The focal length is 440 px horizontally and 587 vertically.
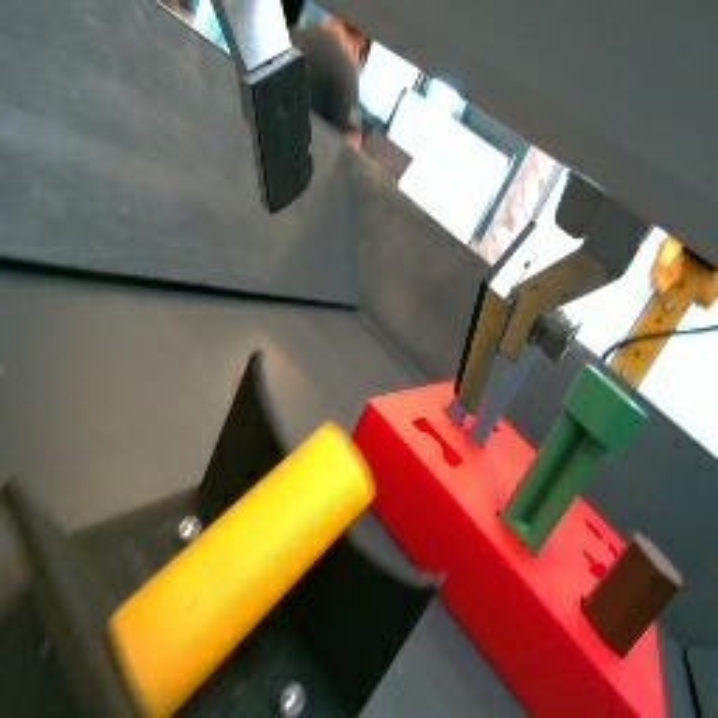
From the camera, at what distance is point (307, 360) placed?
0.443 metres

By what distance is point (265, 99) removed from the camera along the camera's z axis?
13.9 centimetres

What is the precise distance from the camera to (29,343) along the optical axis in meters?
0.248

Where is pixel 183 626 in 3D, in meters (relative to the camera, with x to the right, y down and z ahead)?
(-0.056, 0.068, 0.147)

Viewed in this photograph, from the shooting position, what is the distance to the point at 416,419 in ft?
1.160

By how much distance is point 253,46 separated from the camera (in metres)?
0.135

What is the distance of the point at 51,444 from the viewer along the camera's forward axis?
0.694ft

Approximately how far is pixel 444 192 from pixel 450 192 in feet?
0.099

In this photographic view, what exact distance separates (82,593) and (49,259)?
0.212 meters

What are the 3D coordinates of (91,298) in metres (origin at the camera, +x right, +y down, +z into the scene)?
(-0.185, -0.032, 0.310)

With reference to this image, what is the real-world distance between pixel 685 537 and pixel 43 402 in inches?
23.64

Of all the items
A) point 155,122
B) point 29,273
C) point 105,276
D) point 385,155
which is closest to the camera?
point 29,273

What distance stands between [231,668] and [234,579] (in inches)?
1.72

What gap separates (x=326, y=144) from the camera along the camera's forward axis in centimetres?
63.9

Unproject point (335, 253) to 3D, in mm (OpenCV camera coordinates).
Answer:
(-22, -111, 617)

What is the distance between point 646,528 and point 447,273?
332 mm

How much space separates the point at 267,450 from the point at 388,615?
8.0cm

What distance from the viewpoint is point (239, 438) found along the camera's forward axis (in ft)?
0.732

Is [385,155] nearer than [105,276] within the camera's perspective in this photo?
No

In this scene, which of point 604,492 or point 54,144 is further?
point 604,492

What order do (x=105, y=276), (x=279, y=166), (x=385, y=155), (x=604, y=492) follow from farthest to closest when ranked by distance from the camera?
(x=385, y=155), (x=604, y=492), (x=105, y=276), (x=279, y=166)

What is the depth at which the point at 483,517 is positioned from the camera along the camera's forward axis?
0.297 meters
